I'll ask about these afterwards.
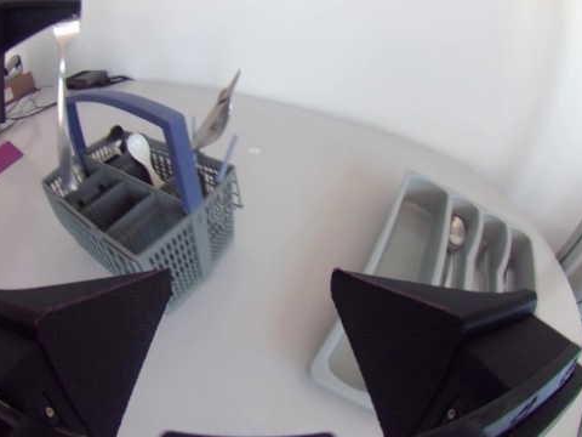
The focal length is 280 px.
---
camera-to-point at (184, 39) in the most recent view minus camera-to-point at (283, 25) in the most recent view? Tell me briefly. 11.7 centimeters farther.
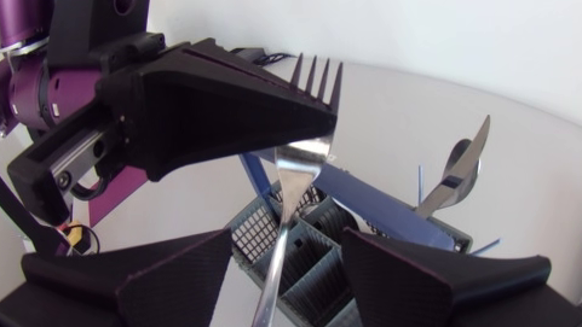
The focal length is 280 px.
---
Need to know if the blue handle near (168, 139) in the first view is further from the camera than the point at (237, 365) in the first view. no
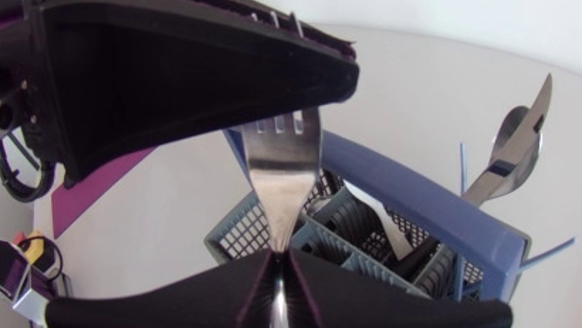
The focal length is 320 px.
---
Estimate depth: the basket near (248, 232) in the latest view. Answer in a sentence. The basket near (248, 232) in the latest view sits about 29.9 centimeters away.
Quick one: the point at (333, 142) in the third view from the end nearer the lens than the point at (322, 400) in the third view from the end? no
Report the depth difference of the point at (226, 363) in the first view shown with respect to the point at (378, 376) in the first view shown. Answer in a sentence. The point at (226, 363) in the first view shown is farther by 18.0 centimeters.
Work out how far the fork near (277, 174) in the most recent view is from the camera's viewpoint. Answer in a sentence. The camera is 10.3 centimeters from the fork near (277, 174) in the most recent view.
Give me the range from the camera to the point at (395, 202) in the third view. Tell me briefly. Approximately 12.1 centimeters.
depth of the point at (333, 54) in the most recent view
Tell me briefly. Maybe 7.6 centimeters.
